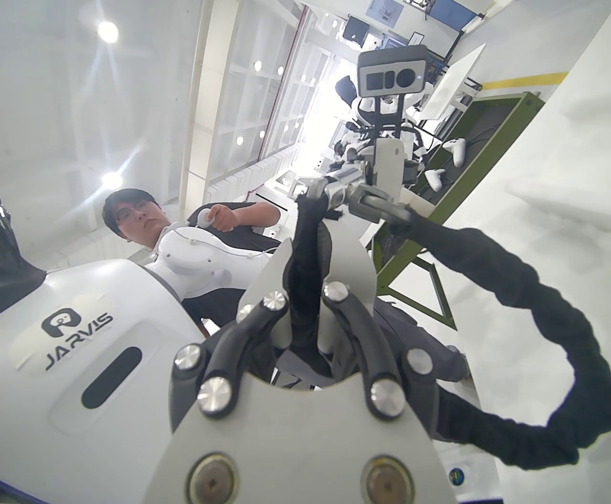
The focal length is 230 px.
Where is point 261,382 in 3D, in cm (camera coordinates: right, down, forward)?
(-1.2, 3.8, 6.2)

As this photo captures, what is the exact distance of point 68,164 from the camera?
285.8 centimetres

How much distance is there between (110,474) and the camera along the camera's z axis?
197 millimetres

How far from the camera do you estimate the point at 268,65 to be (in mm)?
5001

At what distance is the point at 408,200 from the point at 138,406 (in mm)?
793

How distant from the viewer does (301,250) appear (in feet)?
0.364

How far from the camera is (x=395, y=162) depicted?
0.625ft

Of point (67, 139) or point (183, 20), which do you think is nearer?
point (67, 139)

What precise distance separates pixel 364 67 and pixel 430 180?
724 millimetres

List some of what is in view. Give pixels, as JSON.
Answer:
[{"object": "black fabric-sleeved chain lock", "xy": [500, 268]}]

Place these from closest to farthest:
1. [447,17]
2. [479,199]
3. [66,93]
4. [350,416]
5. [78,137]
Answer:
[350,416]
[479,199]
[66,93]
[78,137]
[447,17]

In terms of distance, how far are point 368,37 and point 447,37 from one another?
1771mm

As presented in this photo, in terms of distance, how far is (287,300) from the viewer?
0.086m

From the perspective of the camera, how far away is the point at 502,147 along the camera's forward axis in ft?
1.740

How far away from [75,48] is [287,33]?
441.6 centimetres

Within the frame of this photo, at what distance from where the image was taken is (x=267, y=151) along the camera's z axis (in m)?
6.336

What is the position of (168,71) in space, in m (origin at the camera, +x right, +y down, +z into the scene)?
(-2.156, -2.694, 3.381)

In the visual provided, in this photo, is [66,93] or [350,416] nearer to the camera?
[350,416]
